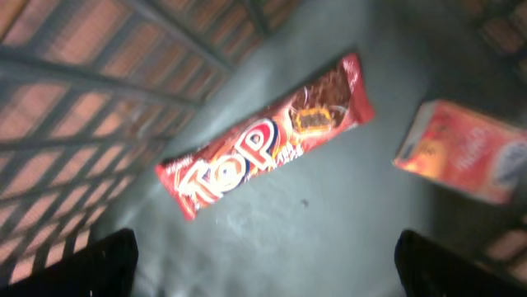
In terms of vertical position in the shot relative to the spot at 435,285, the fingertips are further up.
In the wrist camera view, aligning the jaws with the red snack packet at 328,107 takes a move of 5 cm to the right and 1 cm up.
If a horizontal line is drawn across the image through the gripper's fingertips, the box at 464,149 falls above it.
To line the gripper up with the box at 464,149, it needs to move 13 cm to the right.
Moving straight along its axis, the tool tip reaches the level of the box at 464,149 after 9 cm.
